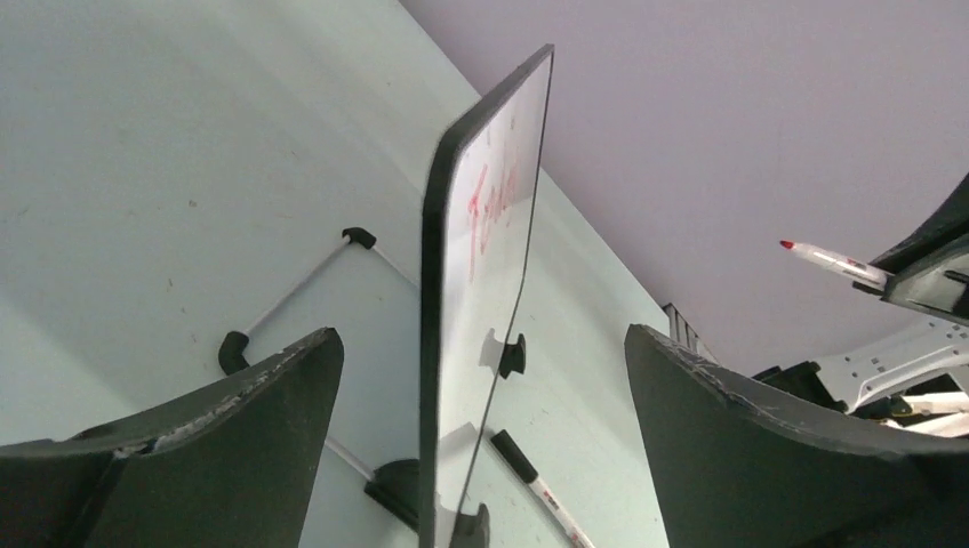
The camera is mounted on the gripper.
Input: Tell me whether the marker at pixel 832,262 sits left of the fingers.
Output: No.
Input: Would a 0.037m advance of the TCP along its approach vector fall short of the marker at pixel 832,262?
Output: Yes.
